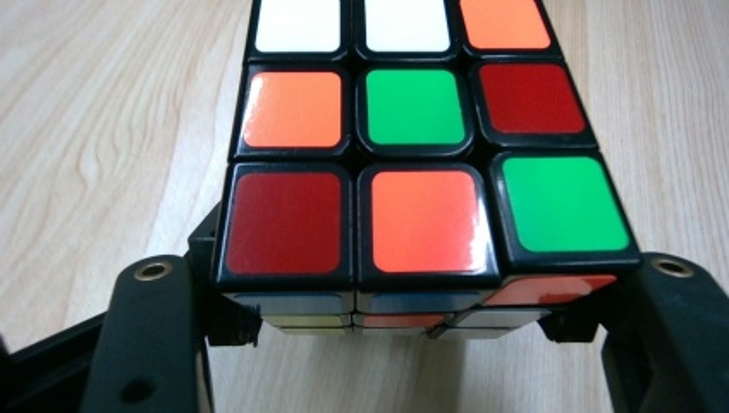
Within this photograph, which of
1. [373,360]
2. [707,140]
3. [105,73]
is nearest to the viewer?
[373,360]

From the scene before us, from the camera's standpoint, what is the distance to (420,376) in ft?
0.375

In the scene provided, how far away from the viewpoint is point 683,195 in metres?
0.142

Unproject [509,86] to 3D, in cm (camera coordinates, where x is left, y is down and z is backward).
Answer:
(-2.7, -2.2, -6.9)

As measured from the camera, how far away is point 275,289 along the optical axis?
5.6 centimetres

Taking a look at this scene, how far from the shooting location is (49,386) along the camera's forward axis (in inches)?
2.46

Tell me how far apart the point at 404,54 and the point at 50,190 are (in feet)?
0.501

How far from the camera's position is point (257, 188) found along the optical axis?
0.199 ft

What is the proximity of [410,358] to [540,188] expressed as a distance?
0.076 m

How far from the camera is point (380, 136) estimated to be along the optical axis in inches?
2.56

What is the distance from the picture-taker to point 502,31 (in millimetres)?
75

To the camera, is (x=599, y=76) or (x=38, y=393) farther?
(x=599, y=76)

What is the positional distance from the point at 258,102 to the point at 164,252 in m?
0.092

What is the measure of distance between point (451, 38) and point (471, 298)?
0.165 feet

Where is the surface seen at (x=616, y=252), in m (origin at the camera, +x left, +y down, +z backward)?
(-0.038, 0.007, -0.056)

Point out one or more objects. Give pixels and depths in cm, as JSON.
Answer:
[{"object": "cube", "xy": [413, 162], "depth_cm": 6.4}]

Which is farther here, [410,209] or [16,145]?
[16,145]

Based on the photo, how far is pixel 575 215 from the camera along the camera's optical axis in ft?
0.192
